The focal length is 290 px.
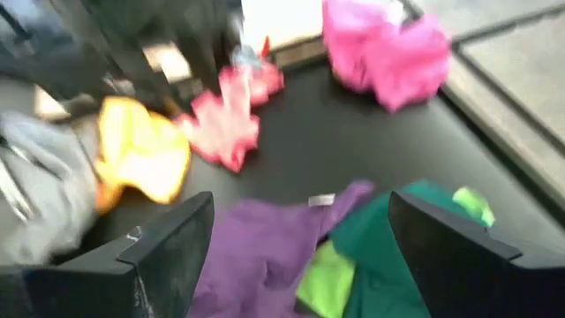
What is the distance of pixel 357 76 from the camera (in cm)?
52.5

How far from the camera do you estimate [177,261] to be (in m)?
0.073

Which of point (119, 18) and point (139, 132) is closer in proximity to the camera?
point (119, 18)

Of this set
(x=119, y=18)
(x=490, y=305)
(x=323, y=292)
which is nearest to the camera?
(x=490, y=305)

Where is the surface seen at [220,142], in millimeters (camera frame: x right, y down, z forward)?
(-104, -28, 473)

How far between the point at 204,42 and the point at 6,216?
437 mm

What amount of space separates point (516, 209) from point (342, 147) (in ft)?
0.906

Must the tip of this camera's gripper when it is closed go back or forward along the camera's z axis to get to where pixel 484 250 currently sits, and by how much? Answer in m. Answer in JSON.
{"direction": "back", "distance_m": 0.044}

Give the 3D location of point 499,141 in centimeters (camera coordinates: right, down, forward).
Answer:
(36.6, -3.0, 47.7)

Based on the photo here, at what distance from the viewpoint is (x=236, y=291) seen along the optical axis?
30.7 cm

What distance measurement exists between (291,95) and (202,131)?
7.47 inches

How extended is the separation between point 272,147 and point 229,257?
0.219m

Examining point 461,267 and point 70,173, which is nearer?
point 461,267

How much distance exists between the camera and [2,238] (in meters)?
0.423

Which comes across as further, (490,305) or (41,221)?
(41,221)

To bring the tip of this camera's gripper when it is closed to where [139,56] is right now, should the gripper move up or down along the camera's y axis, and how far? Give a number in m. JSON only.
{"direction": "up", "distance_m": 0.108}

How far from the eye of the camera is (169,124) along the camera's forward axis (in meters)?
0.523

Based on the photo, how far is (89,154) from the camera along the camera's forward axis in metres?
0.440

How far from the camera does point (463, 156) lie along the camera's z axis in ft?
1.564

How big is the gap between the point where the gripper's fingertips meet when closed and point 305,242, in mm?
236

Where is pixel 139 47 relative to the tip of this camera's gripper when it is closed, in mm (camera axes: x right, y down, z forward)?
(-133, -114, 131)

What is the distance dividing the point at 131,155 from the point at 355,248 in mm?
374

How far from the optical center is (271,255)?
1.084ft

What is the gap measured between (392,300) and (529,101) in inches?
74.94

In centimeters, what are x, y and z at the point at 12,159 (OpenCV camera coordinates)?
(-40.3, 0.0, 42.2)

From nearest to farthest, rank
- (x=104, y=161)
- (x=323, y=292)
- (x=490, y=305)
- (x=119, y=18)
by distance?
(x=490, y=305), (x=119, y=18), (x=323, y=292), (x=104, y=161)

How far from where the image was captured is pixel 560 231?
40.7 cm
